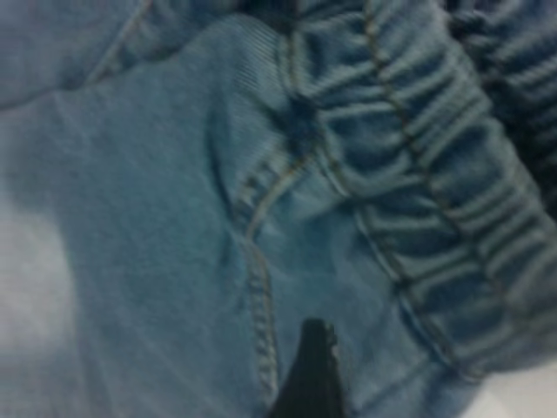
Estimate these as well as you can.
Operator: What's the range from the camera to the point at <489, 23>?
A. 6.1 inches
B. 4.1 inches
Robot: A
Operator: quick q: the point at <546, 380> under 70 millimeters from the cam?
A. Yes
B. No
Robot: B
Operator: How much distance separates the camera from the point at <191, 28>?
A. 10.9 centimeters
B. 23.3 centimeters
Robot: B
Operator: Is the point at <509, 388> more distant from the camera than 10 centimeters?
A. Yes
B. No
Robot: A
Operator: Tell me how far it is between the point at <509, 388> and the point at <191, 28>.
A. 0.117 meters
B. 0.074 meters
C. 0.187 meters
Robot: C
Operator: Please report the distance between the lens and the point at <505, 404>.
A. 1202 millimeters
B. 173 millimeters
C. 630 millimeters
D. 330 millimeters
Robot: B
